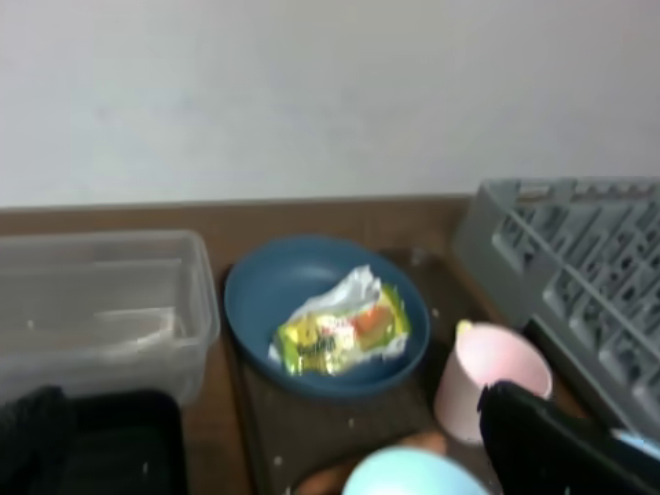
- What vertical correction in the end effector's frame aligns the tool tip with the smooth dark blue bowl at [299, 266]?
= down: 172mm
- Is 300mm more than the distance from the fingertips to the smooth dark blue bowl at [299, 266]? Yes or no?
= no
